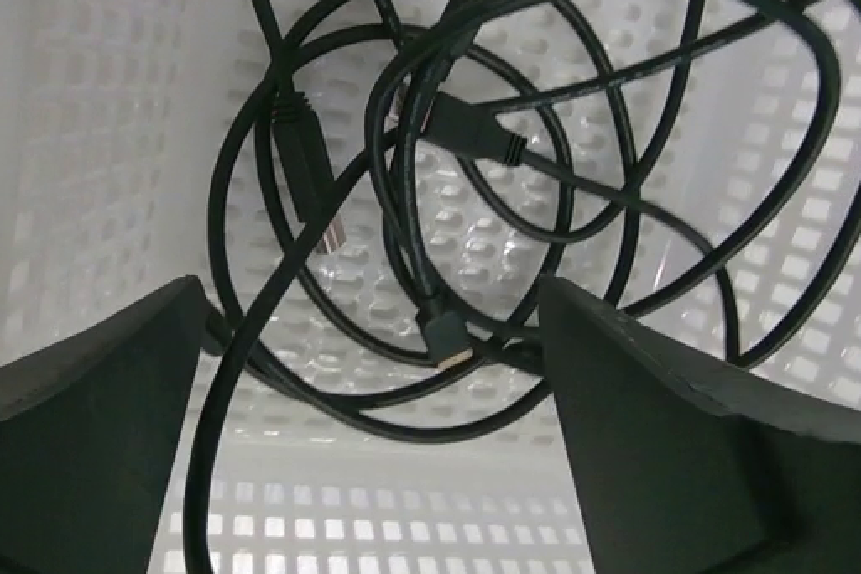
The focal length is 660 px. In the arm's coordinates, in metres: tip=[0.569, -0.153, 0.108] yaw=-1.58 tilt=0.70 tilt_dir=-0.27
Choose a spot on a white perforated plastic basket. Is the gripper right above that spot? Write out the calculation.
White perforated plastic basket: pixel (49, 47)
Going straight down, the gripper lands at: (332, 235)
Gap right in the picture ≈ -0.062 m
Gap up in the picture ≈ 0.053 m
Picture right, in the arm's axes = (cos(yaw), sin(yaw)) = (cos(-1.58), sin(-1.58)) = (-0.009, -1.000)
Picture up, in the arm's axes = (-sin(yaw), cos(yaw)) = (1.000, -0.009)
Move = gap right · picture right + gap up · picture up = -0.062 · (-0.009, -1.000) + 0.053 · (1.000, -0.009) = (0.054, 0.062) m
Target = tip + move = (0.569, -0.153) + (0.054, 0.062) = (0.623, -0.091) m
Length of the move = √(0.054² + 0.062²) = 0.082 m
Lined up (within 0.02 m)? 0.082 ≥ 0.02, so no
